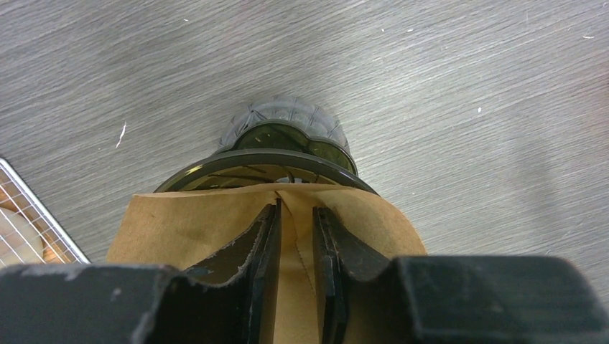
Guess how far the spot at pixel (127, 136) is from the lens. In centimeters, please.
26.9 centimeters
Guess how far the spot at pixel (96, 156) is from the lens. In centimeters, please.
27.5 centimeters
Guess how far the spot at pixel (24, 196) is from the lens. In centimeters, please.
28.0 centimeters
Guess how far the spot at pixel (306, 74) is from the lens. In centimeters, please.
25.3 centimeters
Guess how far the spot at pixel (385, 105) is from the lens. In centimeters, please.
26.3 centimeters
Guess how far the spot at pixel (151, 99) is from the lens. In centimeters, please.
25.9 centimeters
What's the range from the camera to the spot at pixel (248, 239), in centimeters?
9.8 centimeters
I'm wondering how far the spot at pixel (151, 99) is from the spot at pixel (248, 239). In centimeters, please.
21.2 centimeters
